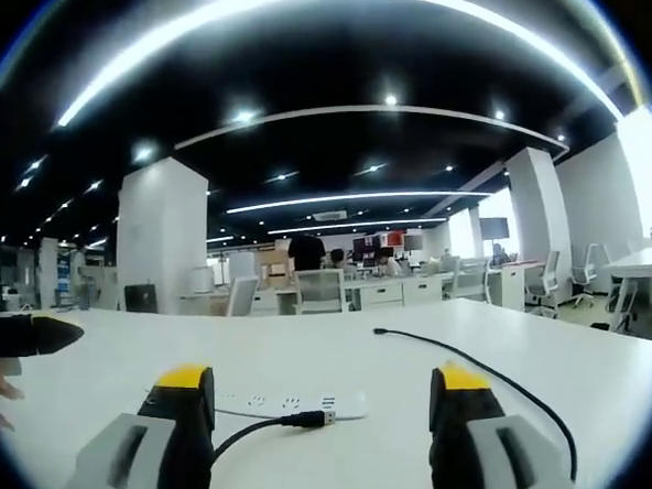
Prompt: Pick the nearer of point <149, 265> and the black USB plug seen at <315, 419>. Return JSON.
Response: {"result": "black USB plug seen at <315, 419>"}

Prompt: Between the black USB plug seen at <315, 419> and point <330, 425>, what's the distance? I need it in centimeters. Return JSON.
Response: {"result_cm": 2.1}

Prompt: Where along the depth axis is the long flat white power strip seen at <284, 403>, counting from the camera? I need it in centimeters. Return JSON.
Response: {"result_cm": 22.2}

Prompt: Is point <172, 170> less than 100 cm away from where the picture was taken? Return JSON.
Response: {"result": false}

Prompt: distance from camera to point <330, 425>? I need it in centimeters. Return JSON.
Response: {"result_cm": 18.0}

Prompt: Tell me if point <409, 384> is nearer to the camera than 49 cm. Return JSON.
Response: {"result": true}

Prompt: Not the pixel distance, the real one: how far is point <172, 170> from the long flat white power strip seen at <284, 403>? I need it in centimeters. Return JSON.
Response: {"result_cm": 310.2}

